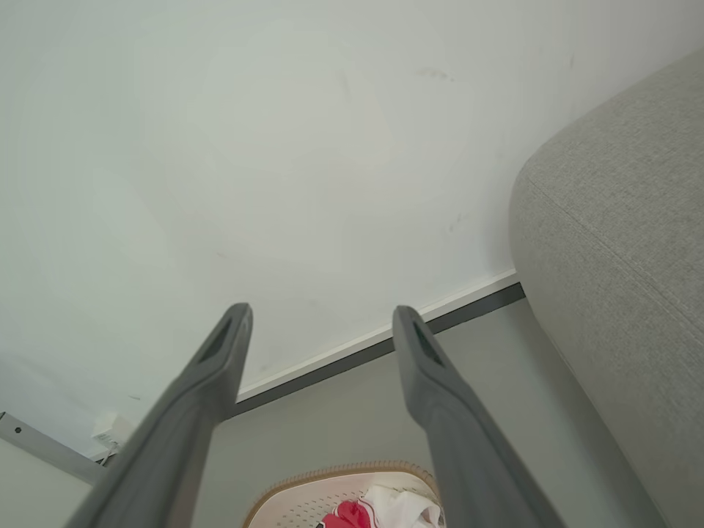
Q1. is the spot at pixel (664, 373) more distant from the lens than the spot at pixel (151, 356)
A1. No.

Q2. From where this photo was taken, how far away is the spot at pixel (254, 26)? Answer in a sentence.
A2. The spot at pixel (254, 26) lies at roughly 451 mm from the camera.

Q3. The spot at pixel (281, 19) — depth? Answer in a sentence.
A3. The range from the camera to the spot at pixel (281, 19) is 450 mm.

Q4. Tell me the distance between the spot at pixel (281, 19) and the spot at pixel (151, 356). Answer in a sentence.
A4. The straight-line distance between the spot at pixel (281, 19) and the spot at pixel (151, 356) is 697 mm.

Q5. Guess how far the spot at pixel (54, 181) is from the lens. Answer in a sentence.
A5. Looking through the camera, the spot at pixel (54, 181) is about 539 mm away.

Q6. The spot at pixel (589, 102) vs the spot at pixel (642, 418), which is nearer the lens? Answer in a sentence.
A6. Between the spot at pixel (589, 102) and the spot at pixel (642, 418), the one more in the foreground is the spot at pixel (642, 418).

